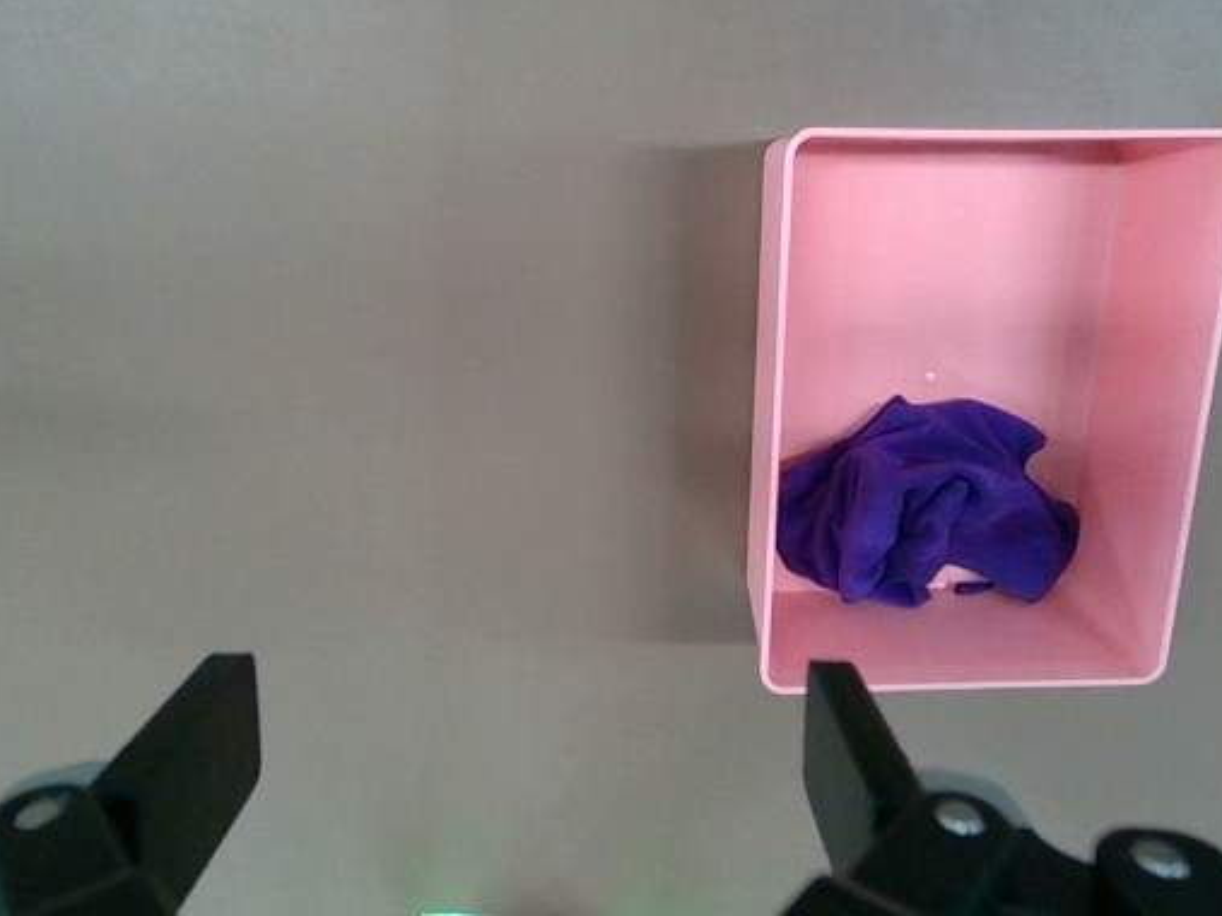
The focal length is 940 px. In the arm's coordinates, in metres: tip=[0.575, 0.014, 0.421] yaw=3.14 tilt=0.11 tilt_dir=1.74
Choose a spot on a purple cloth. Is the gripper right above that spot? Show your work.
Purple cloth: pixel (926, 488)
Going straight down, the gripper lands at: (566, 286)
Offset right in the picture: about 0.215 m
Offset up in the picture: about -0.119 m
Picture right, in the arm's axes = (cos(yaw), sin(yaw)) = (cos(3.14), sin(3.14)) = (-1.000, 0.002)
Picture up, in the arm's axes = (-sin(yaw), cos(yaw)) = (-0.002, -1.000)
Move = offset right * picture right + offset up * picture up = 0.215 * (-1.000, 0.002) + (-0.119) * (-0.002, -1.000) = (-0.215, 0.119) m
Target = tip + move = (0.575, 0.014) + (-0.215, 0.119) = (0.360, 0.133) m
Length of the move = sqrt((-0.215)^2 + 0.119^2) = 0.246 m
Lined up (within 0.02 m)? 0.246 >= 0.02, so no
